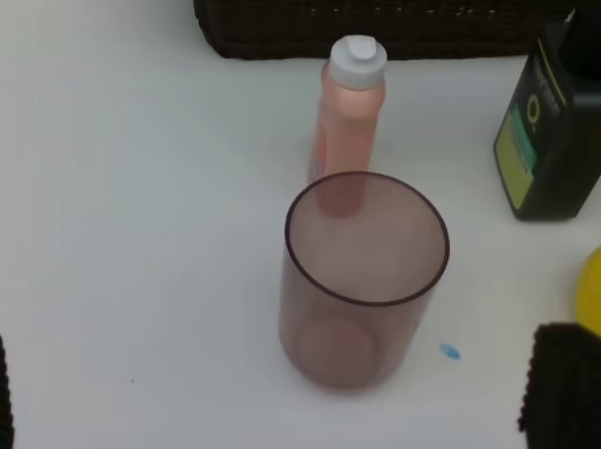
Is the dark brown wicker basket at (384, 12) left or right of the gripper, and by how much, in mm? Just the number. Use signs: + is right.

90

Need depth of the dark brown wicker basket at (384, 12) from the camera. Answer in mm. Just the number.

528

